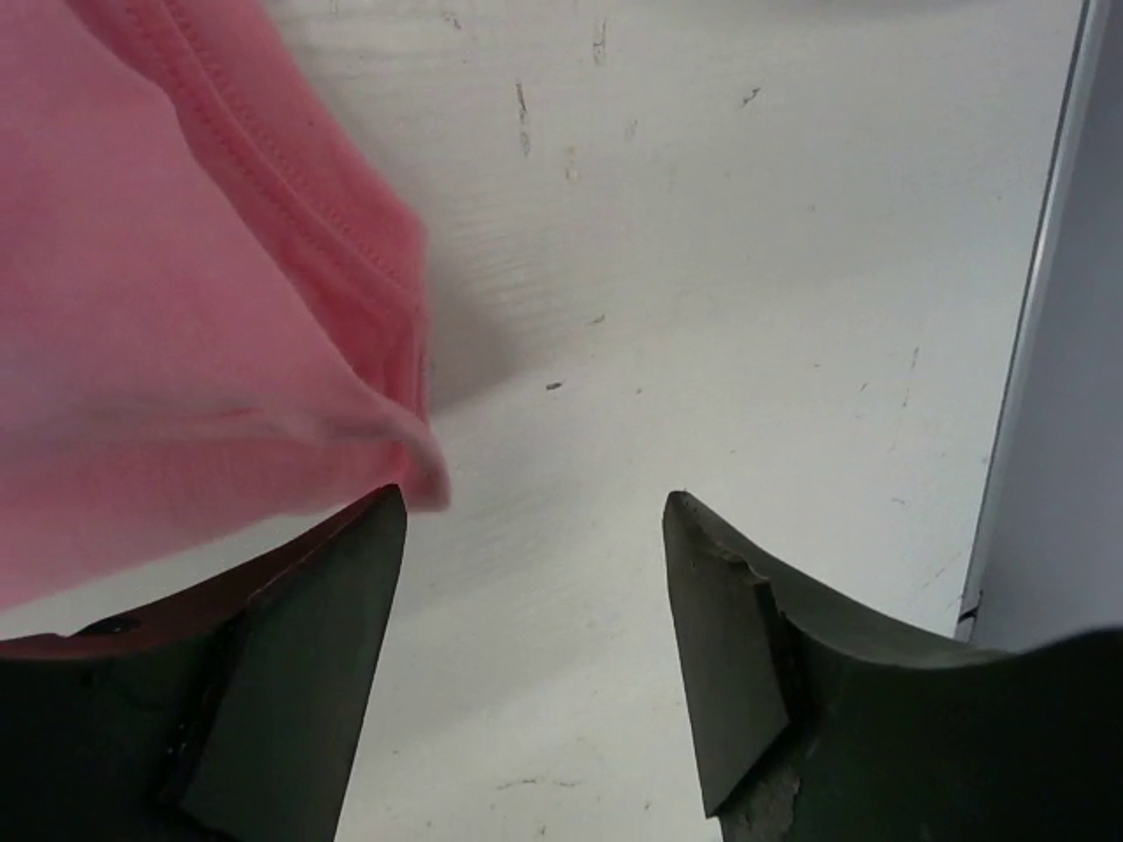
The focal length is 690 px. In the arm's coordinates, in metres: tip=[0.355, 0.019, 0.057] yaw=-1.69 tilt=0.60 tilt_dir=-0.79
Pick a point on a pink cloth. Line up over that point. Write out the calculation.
Pink cloth: at (213, 290)
Where the gripper would land: (475, 428)
Offset right in the image: about -0.056 m
Offset up in the image: about 0.046 m
Image right, in the arm's axes = (cos(yaw), sin(yaw)) = (cos(-1.69), sin(-1.69)) = (-0.119, -0.993)
Image up, in the arm's axes = (-sin(yaw), cos(yaw)) = (0.993, -0.119)
Move = offset right * image right + offset up * image up = -0.056 * (-0.119, -0.993) + 0.046 * (0.993, -0.119) = (0.052, 0.050) m
New position = tip + move = (0.355, 0.019) + (0.052, 0.050) = (0.407, 0.069) m
Length of the move = sqrt(0.052^2 + 0.050^2) = 0.072 m
Already lined up (within 0.02 m)? 0.072 >= 0.02, so no
